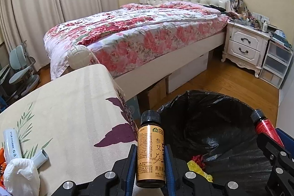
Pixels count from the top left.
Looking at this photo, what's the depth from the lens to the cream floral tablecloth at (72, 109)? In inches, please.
7.4
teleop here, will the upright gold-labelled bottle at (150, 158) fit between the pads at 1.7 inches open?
yes
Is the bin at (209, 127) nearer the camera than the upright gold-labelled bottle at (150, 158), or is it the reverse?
upright gold-labelled bottle
